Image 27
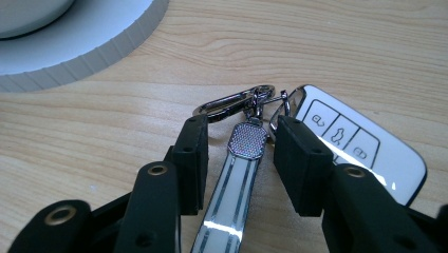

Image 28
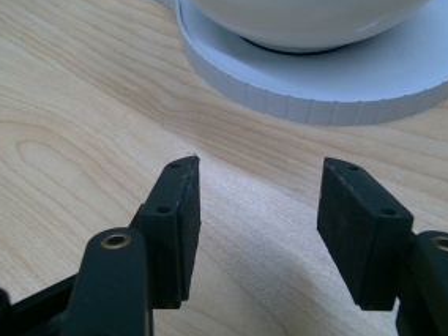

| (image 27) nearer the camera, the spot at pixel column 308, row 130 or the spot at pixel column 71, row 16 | the spot at pixel column 308, row 130 |
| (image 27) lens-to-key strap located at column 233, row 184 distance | 0.097 m |
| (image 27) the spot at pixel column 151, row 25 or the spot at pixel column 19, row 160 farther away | the spot at pixel column 151, row 25 |
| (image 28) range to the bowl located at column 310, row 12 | 0.120 m |
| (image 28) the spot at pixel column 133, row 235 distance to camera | 0.069 m |
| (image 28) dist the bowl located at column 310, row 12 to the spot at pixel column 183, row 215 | 0.088 m |
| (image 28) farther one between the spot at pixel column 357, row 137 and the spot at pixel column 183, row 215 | the spot at pixel column 357, row 137 |
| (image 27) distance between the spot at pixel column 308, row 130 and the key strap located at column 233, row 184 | 0.038 m |
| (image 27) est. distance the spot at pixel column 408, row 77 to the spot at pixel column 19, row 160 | 0.223 m |
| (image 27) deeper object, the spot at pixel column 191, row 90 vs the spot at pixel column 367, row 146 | the spot at pixel column 191, row 90 |
